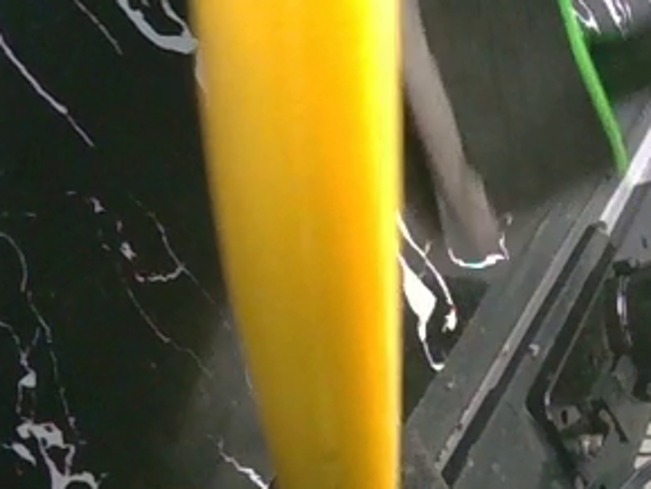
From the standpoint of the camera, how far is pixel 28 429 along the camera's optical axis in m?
0.216

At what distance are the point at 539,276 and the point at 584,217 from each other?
2.50 inches

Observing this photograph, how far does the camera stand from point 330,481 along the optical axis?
0.060m

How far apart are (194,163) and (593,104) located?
0.656ft

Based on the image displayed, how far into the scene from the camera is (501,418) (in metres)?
0.365

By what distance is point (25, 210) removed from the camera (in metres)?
0.230

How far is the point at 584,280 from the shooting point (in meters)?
0.439

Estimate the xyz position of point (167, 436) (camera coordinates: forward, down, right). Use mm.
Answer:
(244, 48, -39)

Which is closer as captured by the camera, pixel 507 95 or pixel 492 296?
pixel 507 95

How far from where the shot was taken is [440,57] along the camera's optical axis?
0.086 metres

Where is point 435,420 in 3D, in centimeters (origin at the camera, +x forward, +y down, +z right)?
(33.5, 6.1, 3.9)

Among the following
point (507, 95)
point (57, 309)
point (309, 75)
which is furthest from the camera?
point (57, 309)

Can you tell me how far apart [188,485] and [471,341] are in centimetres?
15.0

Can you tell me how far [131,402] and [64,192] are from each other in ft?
0.174

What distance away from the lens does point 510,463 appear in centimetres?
36.3

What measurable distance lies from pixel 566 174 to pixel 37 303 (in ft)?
0.543

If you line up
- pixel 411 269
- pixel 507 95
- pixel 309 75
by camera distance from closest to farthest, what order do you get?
pixel 309 75
pixel 507 95
pixel 411 269

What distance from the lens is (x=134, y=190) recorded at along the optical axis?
25.6 centimetres

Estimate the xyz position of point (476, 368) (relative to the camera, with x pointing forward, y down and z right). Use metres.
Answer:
(0.360, 0.047, 0.057)

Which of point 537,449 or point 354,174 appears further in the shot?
point 537,449

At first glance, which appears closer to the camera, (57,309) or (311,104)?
(311,104)

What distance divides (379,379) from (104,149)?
0.204 m

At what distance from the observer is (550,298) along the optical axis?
41.4 centimetres
